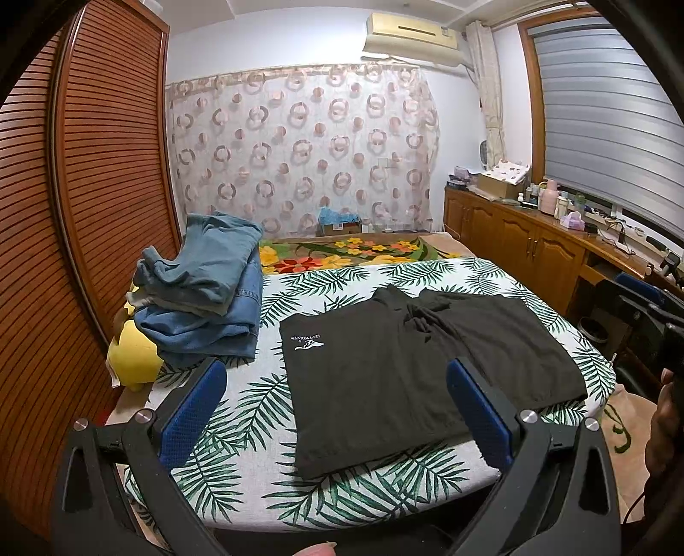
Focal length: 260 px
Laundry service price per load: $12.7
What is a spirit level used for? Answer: It is used to check whether a surface is level or upright.
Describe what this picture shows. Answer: A gripper reaches toward a dark garment laid out on a leaf-print cloth, beside a stack of folded blue clothes, in a room with wooden furniture and a patterned curtain.
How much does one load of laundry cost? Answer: $12.7
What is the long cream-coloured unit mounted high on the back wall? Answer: An air conditioner
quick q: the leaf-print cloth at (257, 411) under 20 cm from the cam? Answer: No
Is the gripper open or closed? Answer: Open
